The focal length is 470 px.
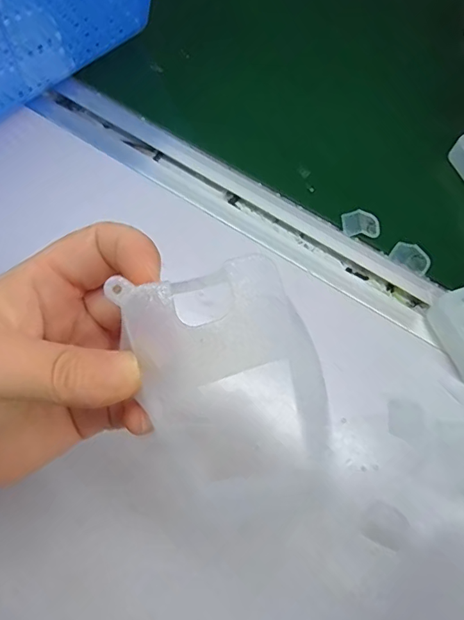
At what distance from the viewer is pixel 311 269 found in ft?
1.042

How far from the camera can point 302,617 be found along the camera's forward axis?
0.825ft

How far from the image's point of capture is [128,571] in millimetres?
256

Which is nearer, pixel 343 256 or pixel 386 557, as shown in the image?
pixel 386 557

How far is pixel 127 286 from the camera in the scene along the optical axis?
14.9cm

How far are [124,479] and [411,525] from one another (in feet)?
0.530

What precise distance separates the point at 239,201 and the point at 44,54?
0.562ft

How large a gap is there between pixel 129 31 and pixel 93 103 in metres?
0.063

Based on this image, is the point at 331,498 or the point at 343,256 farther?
the point at 343,256

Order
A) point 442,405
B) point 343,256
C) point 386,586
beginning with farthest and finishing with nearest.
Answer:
point 343,256 > point 442,405 > point 386,586

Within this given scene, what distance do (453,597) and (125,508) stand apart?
0.599ft

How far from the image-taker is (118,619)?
24.8cm

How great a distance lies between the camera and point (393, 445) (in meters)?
0.278

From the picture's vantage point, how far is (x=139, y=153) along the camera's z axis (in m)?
0.359

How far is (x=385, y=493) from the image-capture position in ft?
0.879

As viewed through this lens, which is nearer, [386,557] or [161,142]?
[386,557]

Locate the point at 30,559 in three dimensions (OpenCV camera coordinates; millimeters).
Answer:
(-108, 134, 253)

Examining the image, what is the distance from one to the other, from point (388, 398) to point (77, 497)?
0.190m

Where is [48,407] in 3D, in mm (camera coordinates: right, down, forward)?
(-73, 39, 186)

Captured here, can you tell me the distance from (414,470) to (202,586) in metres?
0.135

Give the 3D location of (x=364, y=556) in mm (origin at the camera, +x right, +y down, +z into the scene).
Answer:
(73, 135, 258)

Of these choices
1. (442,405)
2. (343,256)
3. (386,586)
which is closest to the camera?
(386,586)

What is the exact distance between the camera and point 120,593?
0.252m
